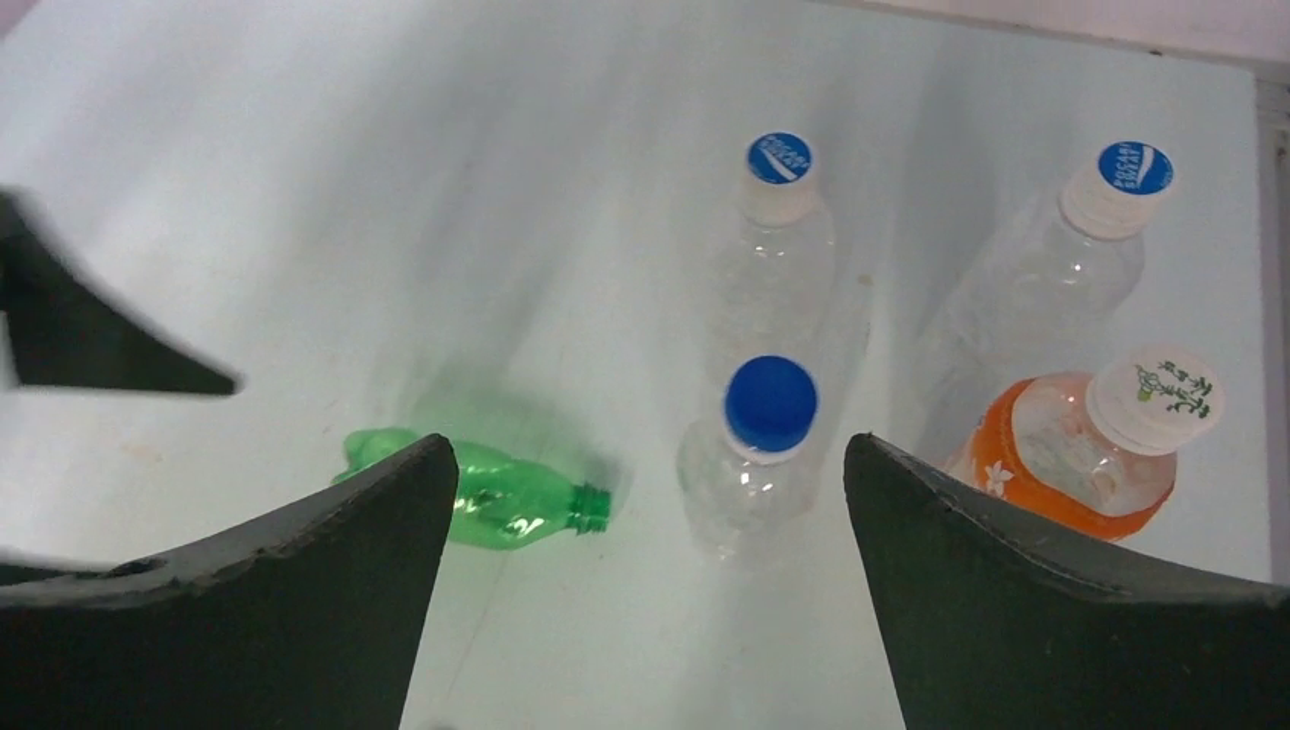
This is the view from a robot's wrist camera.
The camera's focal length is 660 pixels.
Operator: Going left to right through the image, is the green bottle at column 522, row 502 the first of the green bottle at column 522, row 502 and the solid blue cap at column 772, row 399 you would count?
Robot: Yes.
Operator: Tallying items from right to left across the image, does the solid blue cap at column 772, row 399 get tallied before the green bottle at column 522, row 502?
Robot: Yes.
